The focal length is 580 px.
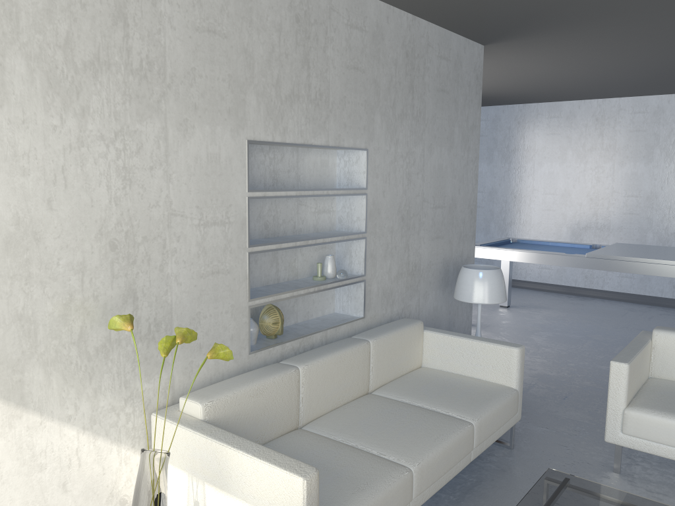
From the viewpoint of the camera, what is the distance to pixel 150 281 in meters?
2.27

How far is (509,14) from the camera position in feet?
11.6

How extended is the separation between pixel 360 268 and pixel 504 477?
1351mm

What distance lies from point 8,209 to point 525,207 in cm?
710

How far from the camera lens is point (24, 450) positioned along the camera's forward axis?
1.94 meters

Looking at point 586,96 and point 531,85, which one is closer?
point 531,85

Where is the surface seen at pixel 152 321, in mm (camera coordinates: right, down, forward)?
(-725, 270, 2291)

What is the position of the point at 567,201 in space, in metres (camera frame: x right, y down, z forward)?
(2.99, -0.66, 7.60)

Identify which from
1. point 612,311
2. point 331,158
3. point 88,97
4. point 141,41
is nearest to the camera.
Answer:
point 88,97

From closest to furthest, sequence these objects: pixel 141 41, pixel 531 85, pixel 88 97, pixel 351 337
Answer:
pixel 88 97, pixel 141 41, pixel 351 337, pixel 531 85

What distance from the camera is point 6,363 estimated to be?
1870 millimetres

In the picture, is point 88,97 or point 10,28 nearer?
point 10,28

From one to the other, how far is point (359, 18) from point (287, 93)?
0.74m

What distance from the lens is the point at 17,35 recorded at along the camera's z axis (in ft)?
5.93

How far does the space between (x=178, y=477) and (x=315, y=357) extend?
33.1 inches

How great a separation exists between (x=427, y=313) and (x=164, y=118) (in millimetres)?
2422

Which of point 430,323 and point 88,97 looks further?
point 430,323

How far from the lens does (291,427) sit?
2.65 meters

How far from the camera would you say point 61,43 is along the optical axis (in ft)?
6.29

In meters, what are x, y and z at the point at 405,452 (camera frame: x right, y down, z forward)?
(0.28, 0.84, 2.45)

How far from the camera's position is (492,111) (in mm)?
8096

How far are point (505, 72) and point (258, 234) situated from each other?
11.7 feet

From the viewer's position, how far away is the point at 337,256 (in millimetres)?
3521
